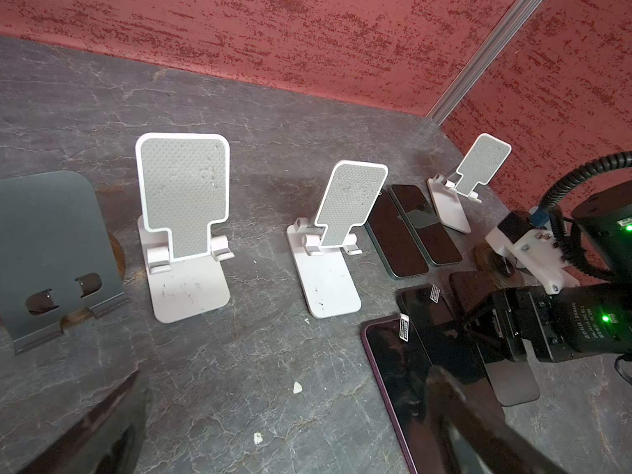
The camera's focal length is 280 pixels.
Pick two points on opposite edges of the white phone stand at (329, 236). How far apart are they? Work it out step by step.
Real size ~ 14.9 cm
Opposite edges: (314, 316), (345, 160)
Size in the image = sqrt((345 - 314)**2 + (316 - 160)**2) = 159 px
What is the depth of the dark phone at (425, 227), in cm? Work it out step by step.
Real size ~ 14.3 cm
Opposite edges: (400, 185), (448, 264)
Size in the image = sqrt((448 - 400)**2 + (264 - 185)**2) = 92 px
Depth = focal length * real size / size in the image = 280 * 14.3 / 92 = 43.5 cm
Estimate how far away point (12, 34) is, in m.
0.386
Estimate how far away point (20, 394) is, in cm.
18.3
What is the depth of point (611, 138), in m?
0.512
